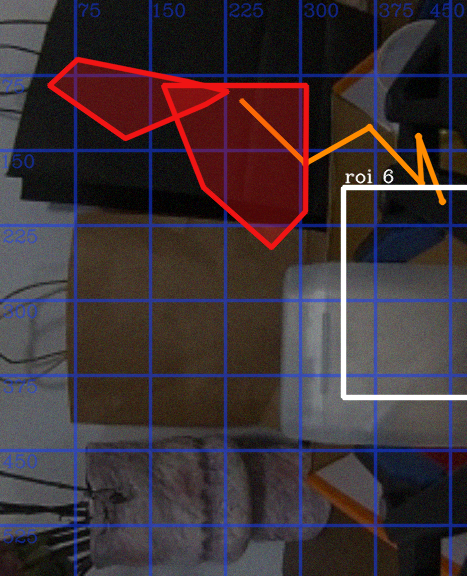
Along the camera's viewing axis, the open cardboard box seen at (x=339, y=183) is 33.6 cm out.
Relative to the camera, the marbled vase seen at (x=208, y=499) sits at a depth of 34.4 cm.
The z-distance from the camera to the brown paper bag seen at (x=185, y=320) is 39.2 cm.
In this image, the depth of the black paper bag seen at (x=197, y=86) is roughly 34.8 cm.
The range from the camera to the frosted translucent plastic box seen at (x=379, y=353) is 12.5 cm.
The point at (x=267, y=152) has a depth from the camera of 36.6 cm.
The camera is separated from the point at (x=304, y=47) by 37.3 cm.
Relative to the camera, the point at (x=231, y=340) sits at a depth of 40.1 cm.
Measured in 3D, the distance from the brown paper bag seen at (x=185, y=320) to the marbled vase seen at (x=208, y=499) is 16.6 cm.
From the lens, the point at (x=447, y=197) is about 7.2 cm away.
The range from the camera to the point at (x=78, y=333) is 38.0 cm.
